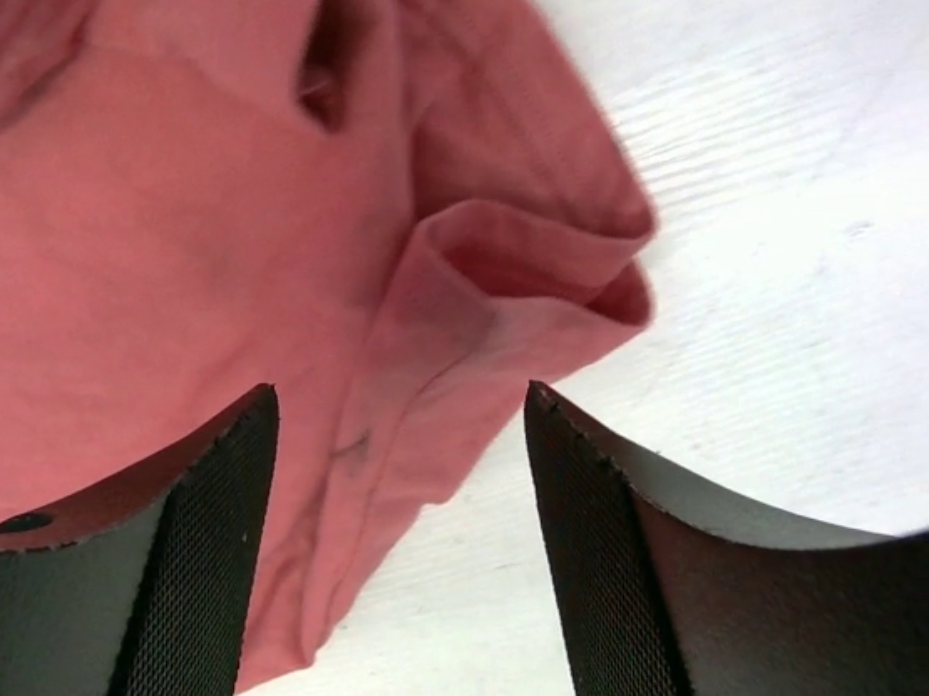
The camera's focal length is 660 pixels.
If the gripper moves 2.6 centimetres in the direction it points, is it still short of the pink cloth at <200, 144>, or not? Yes.
In order to align with the pink cloth at <200, 144>, should the arm translate left or right? Left.
